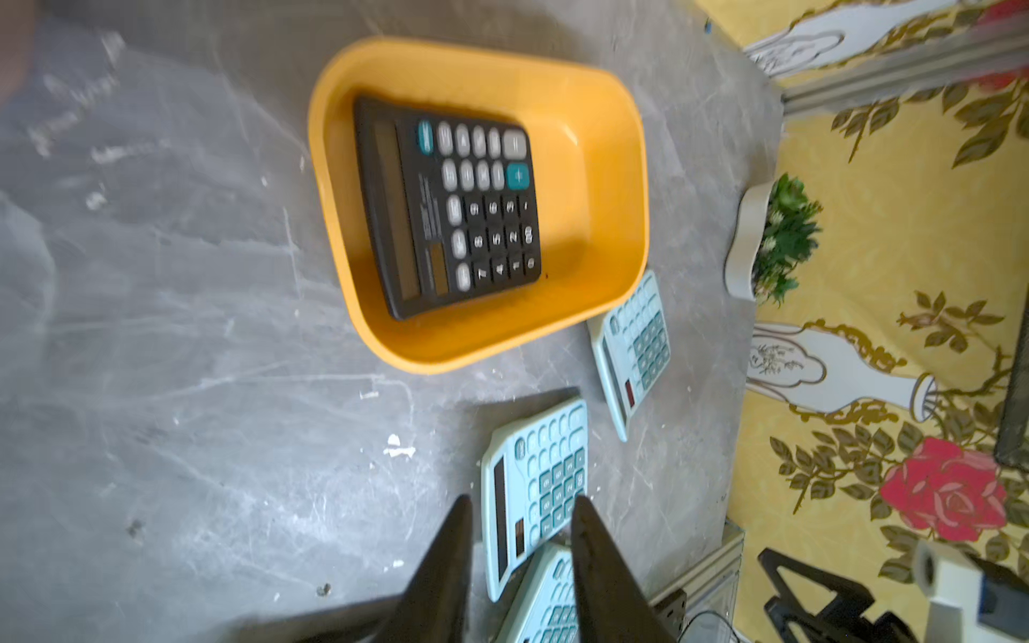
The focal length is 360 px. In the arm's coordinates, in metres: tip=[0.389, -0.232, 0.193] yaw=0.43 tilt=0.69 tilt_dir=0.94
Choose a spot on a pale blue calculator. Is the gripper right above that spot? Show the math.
Pale blue calculator: pixel (534, 461)
Spot straight below the gripper: (355, 356)
Gap right in the picture ≈ 0.136 m
Gap up in the picture ≈ -0.105 m
Picture right, in the arm's axes = (cos(yaw), sin(yaw)) = (cos(0.43), sin(0.43)) = (0.909, 0.417)
Picture up, in the arm's axes = (-sin(yaw), cos(yaw)) = (-0.417, 0.909)
Move = gap right · picture right + gap up · picture up = 0.136 · (0.909, 0.417) + (-0.105) · (-0.417, 0.909) = (0.167, -0.039) m
Goal = tip + move = (0.389, -0.232) + (0.167, -0.039) = (0.556, -0.271) m
Length of the move = √(0.167² + (-0.039)²) = 0.171 m
Lined up (within 0.02 m)? 0.171 ≥ 0.02, so no
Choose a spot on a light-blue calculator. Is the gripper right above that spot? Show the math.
Light-blue calculator: pixel (541, 619)
Spot straight below the gripper: (355, 356)
Gap right in the picture ≈ 0.146 m
Gap up in the picture ≈ -0.265 m
Picture right, in the arm's axes = (cos(yaw), sin(yaw)) = (cos(0.43), sin(0.43)) = (0.909, 0.417)
Picture up, in the arm's axes = (-sin(yaw), cos(yaw)) = (-0.417, 0.909)
Move = gap right · picture right + gap up · picture up = 0.146 · (0.909, 0.417) + (-0.265) · (-0.417, 0.909) = (0.243, -0.180) m
Goal = tip + move = (0.389, -0.232) + (0.243, -0.180) = (0.632, -0.412) m
Length of the move = √(0.243² + (-0.180)²) = 0.302 m
Lined up (within 0.02 m)? 0.302 ≥ 0.02, so no
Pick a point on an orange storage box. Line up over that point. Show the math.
Orange storage box: pixel (569, 103)
Spot straight below the gripper: (355, 356)
Gap right in the picture ≈ 0.167 m
Gap up in the picture ≈ 0.177 m
Picture right, in the arm's axes = (cos(yaw), sin(yaw)) = (cos(0.43), sin(0.43)) = (0.909, 0.417)
Picture up, in the arm's axes = (-sin(yaw), cos(yaw)) = (-0.417, 0.909)
Move = gap right · picture right + gap up · picture up = 0.167 · (0.909, 0.417) + 0.177 · (-0.417, 0.909) = (0.078, 0.231) m
Goal = tip + move = (0.389, -0.232) + (0.078, 0.231) = (0.467, -0.001) m
Length of the move = √(0.078² + 0.231²) = 0.244 m
Lined up already (within 0.02 m)? 0.244 ≥ 0.02, so no
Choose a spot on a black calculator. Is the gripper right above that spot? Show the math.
Black calculator: pixel (448, 186)
Spot straight below the gripper: (355, 356)
Gap right in the picture ≈ 0.058 m
Gap up in the picture ≈ 0.107 m
Picture right, in the arm's axes = (cos(yaw), sin(yaw)) = (cos(0.43), sin(0.43)) = (0.909, 0.417)
Picture up, in the arm's axes = (-sin(yaw), cos(yaw)) = (-0.417, 0.909)
Move = gap right · picture right + gap up · picture up = 0.058 · (0.909, 0.417) + 0.107 · (-0.417, 0.909) = (0.008, 0.121) m
Goal = tip + move = (0.389, -0.232) + (0.008, 0.121) = (0.397, -0.111) m
Length of the move = √(0.008² + 0.121²) = 0.121 m
Lined up (within 0.02 m)? 0.121 ≥ 0.02, so no
